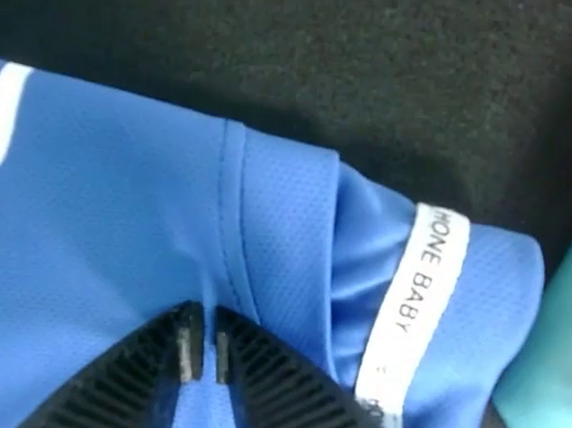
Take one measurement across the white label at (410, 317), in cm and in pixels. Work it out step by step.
Physical size ≈ 1.4 cm
Edge pixels: (381, 307), (437, 327)
Size in pixels = √((437 - 381)² + (327 - 307)²) = 59 px
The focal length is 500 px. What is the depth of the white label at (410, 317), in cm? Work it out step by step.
Distance = focal length × physical size / size in pixels = 500 × 1.4 / 59 = 11.9 cm
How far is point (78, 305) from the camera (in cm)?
13.0
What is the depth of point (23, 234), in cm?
13.0
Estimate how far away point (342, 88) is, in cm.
13.6
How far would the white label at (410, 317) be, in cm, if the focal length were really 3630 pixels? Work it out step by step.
Distance = focal length × physical size / size in pixels = 3630 × 1.4 / 59 = 86.1 cm
